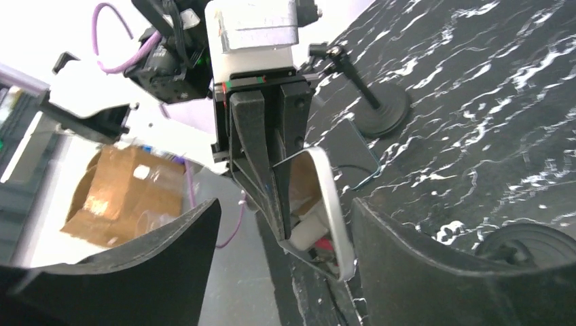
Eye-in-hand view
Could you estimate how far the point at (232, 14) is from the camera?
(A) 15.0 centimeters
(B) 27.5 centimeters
(A) 15.0 centimeters

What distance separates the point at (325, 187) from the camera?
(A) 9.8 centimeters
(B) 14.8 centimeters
(B) 14.8 centimeters

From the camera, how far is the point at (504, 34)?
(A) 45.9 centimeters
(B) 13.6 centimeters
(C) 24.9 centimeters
(A) 45.9 centimeters

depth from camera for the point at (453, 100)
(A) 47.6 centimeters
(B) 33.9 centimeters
(A) 47.6 centimeters

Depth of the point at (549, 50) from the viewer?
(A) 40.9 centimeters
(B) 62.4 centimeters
(A) 40.9 centimeters

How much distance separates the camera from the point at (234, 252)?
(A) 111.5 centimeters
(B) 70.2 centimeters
(B) 70.2 centimeters

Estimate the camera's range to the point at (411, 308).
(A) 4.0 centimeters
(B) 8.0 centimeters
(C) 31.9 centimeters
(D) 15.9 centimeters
(B) 8.0 centimeters

